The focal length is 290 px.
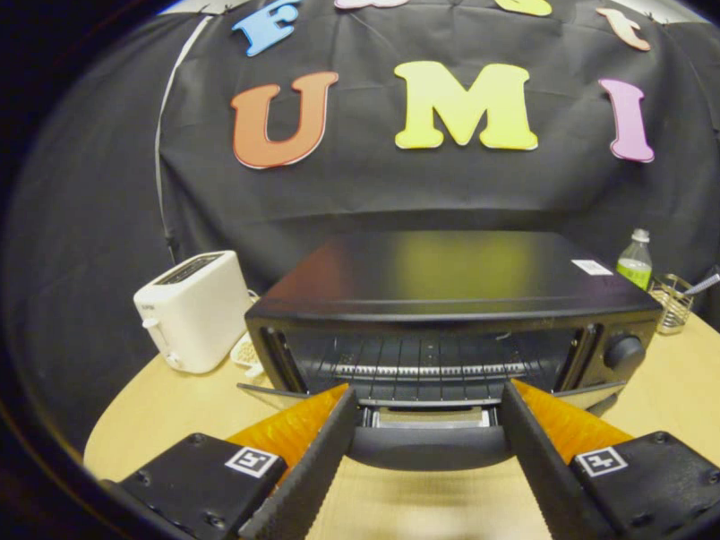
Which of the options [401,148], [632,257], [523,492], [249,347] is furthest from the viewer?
[401,148]

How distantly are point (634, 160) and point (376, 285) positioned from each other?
32.15 inches

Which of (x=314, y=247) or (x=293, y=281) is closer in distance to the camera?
(x=293, y=281)

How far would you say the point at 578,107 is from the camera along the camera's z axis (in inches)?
19.30

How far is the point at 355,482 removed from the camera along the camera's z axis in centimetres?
21.9

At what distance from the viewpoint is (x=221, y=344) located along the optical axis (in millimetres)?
451

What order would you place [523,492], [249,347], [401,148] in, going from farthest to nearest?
[401,148]
[249,347]
[523,492]

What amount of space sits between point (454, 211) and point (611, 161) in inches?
18.36

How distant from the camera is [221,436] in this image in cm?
28.7

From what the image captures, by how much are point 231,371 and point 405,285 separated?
0.357 meters

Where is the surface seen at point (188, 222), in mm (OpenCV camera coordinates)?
(-553, -173, 802)

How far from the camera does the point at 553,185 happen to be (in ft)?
1.870

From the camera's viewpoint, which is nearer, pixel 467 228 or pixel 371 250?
pixel 371 250

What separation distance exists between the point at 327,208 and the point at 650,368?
0.766 m

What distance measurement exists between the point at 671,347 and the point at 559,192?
488 millimetres

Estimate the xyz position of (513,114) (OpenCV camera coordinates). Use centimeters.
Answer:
(34.7, -46.0, 56.1)

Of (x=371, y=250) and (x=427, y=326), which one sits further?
(x=371, y=250)

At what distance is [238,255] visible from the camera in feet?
2.593

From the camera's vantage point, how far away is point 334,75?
24.90 inches

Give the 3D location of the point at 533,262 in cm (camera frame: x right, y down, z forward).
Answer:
(16.9, -1.0, 25.3)

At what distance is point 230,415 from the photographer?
0.328 meters

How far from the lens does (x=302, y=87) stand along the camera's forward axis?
653 mm

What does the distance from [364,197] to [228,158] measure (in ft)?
1.423
